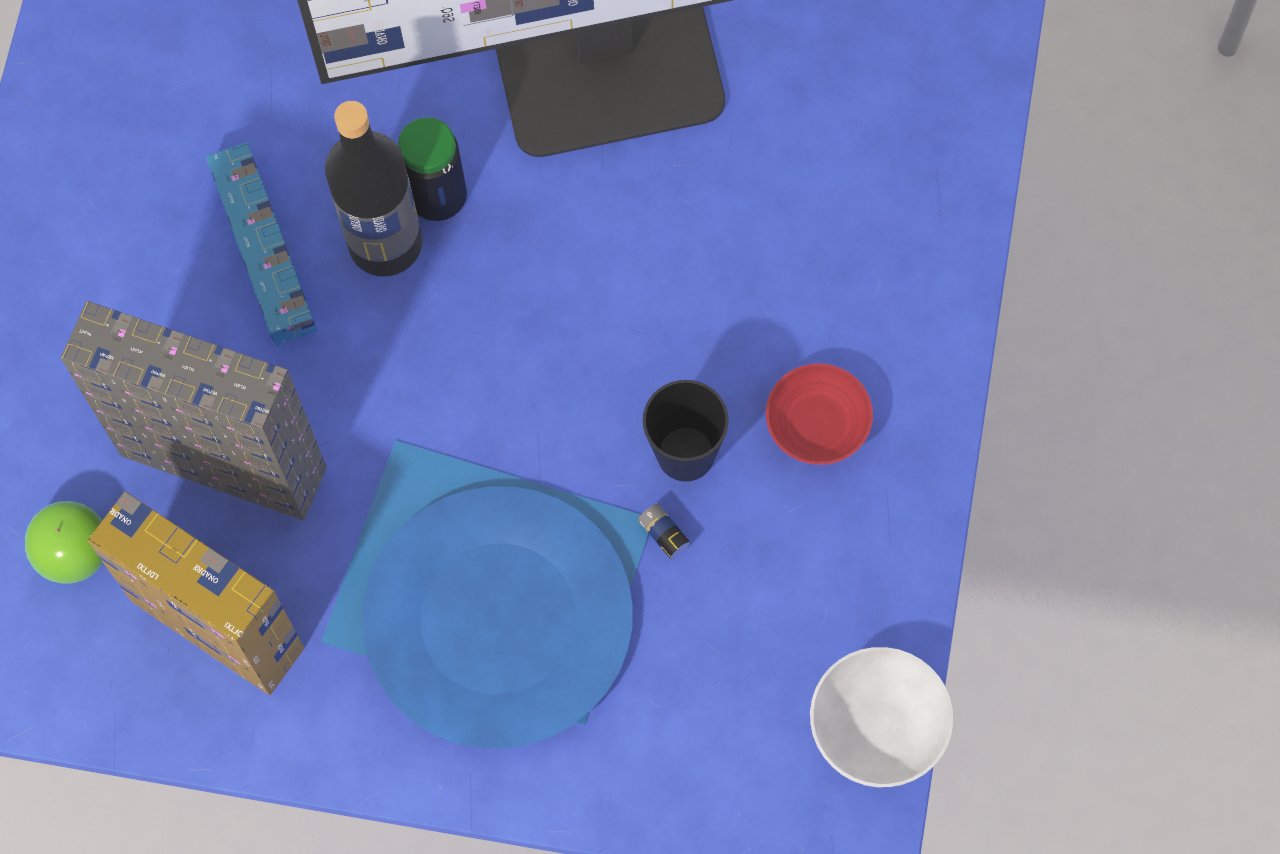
1. the depth at the battery located at <664, 531>?
A. 2.75m B. 1.71m
A.
2. Please compute the straight-line distance between the point at <293, 459> and the battery located at <664, 531>.
A. 0.17m B. 0.37m C. 0.78m D. 0.08m
B.
3. Camera-to-point at <1172, 355> range?
A. 6.81m B. 3.73m C. 2.04m
B.
4. Give the depth of the cup located at <685, 428> relative to the camera.
A. 2.81m B. 1.30m C. 0.89m D. 1.91m
A.
